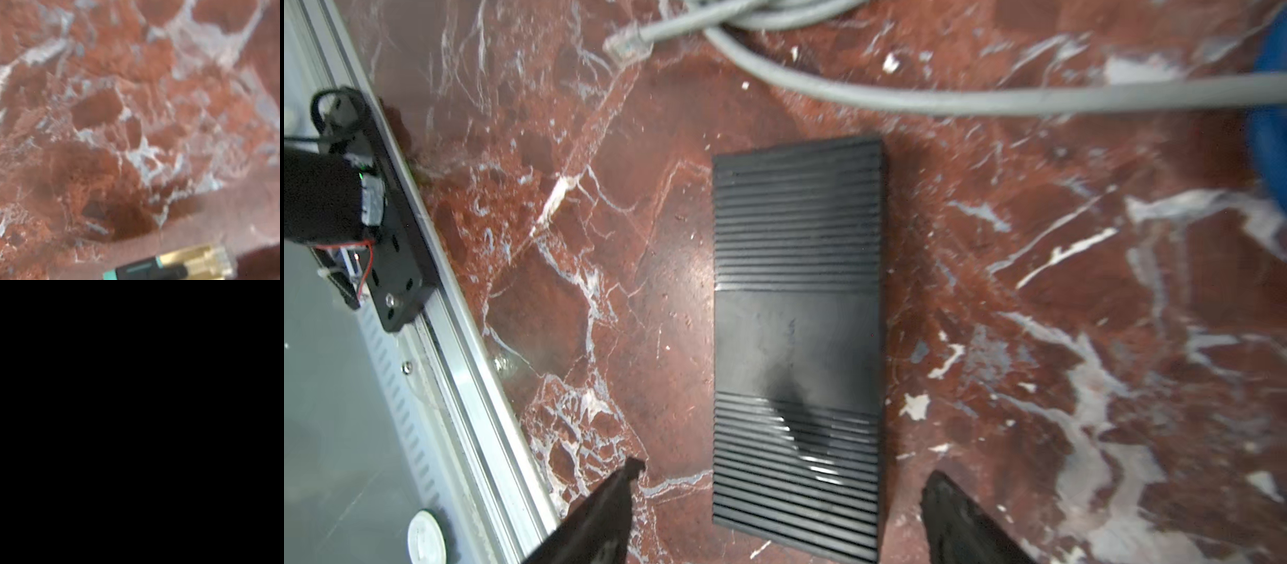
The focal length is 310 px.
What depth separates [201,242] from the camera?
13.5 centimetres

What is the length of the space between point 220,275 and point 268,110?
0.183ft

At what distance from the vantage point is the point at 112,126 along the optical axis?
0.418 ft

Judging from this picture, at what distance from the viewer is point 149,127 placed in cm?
12.8

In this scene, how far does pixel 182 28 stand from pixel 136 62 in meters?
0.019

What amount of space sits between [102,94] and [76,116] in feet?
0.043

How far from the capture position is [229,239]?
13.6 cm

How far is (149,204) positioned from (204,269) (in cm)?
3.0

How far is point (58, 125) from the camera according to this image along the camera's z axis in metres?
0.127

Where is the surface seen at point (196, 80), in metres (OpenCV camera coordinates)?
(0.018, -0.020, 0.126)

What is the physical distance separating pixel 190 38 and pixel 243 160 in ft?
0.150

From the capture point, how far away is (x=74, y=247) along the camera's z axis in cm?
13.5

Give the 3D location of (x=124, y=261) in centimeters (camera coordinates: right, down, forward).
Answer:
(-0.7, 4.8, 13.6)

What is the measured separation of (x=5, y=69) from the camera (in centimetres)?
12.3

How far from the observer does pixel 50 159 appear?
0.129 m

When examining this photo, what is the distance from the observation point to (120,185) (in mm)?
131

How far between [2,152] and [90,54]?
5.4 cm

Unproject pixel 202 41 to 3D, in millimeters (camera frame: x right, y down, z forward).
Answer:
(20, -33, 124)
